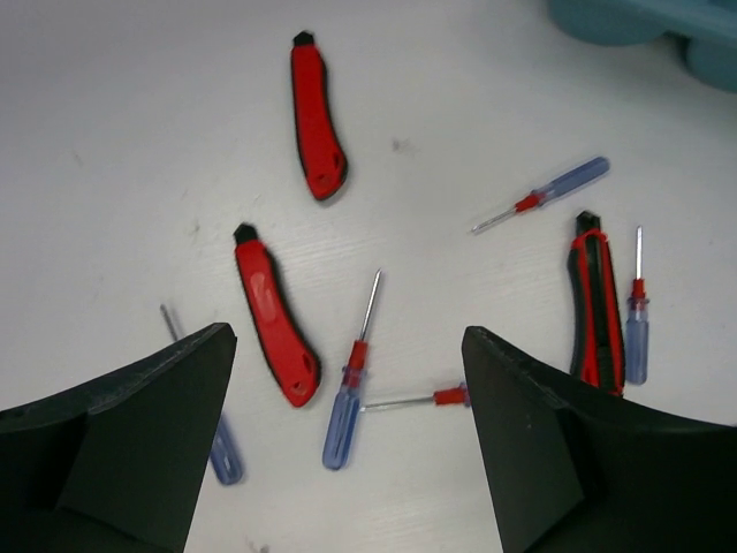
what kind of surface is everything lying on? A smooth, whitish flat surface with a few smudges.
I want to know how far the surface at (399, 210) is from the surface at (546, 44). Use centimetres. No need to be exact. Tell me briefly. roughly 20 centimetres
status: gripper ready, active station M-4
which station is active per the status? The active station is M-4.
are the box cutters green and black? no, red and black
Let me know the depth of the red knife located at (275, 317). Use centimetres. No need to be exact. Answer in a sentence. The red knife located at (275, 317) sits about 36 centimetres away.
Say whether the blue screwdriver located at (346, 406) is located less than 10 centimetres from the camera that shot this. No.
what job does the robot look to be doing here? probably picking up or sorting hand tools
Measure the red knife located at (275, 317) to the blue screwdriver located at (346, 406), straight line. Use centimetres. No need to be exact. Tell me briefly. About 9 centimetres apart.
